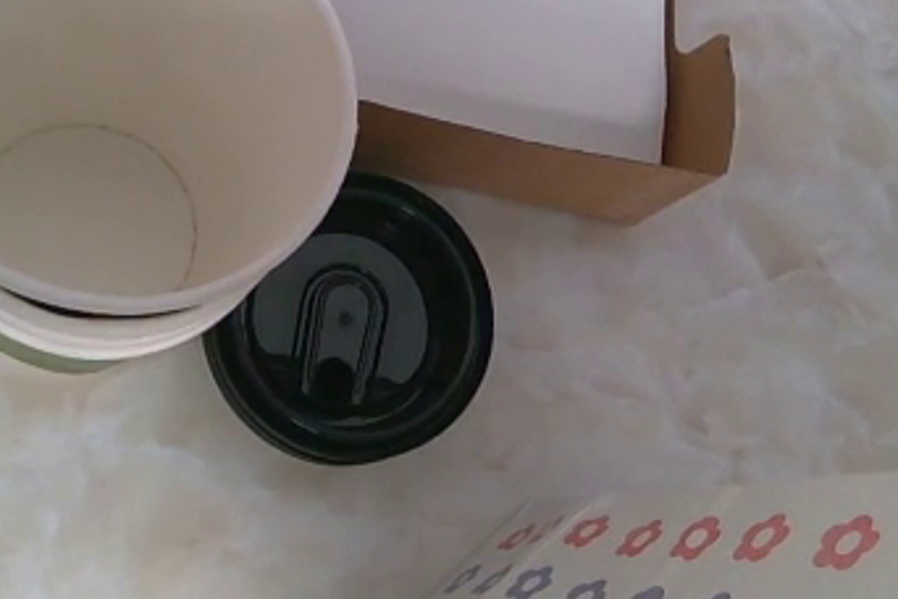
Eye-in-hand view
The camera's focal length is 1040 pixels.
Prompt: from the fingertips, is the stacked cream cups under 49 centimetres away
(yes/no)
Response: yes

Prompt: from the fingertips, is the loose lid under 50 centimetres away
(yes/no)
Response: yes

